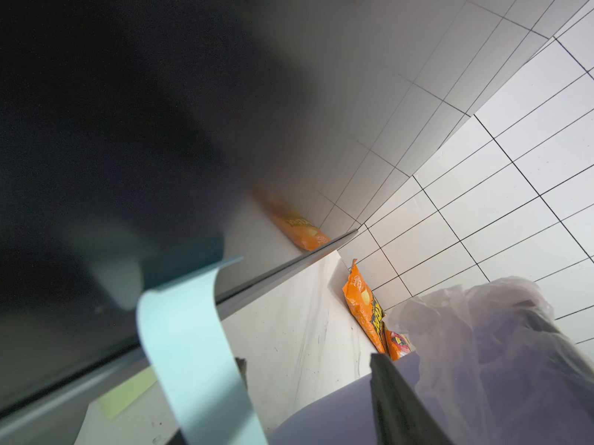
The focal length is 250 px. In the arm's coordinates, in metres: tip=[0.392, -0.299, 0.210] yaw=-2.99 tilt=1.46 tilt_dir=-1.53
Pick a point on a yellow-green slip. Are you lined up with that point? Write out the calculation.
Yellow-green slip: at (125, 397)
Spot straight below the gripper: below the picture
Gap right in the picture ≈ -0.005 m
Gap up in the picture ≈ 0.040 m
Picture right, in the arm's axes = (cos(yaw), sin(yaw)) = (cos(-2.99), sin(-2.99)) = (-0.989, -0.151)
Picture up, in the arm's axes = (-sin(yaw), cos(yaw)) = (0.151, -0.989)
Move = gap right × picture right + gap up × picture up = -0.005 × (-0.989, -0.151) + 0.040 × (0.151, -0.989) = (0.011, -0.039) m
New position = tip + move = (0.392, -0.299) + (0.011, -0.039) = (0.403, -0.338) m
Length of the move = √(0.011² + (-0.039)²) = 0.041 m
Lined up (within 0.02 m)? 0.041 ≥ 0.02, so no
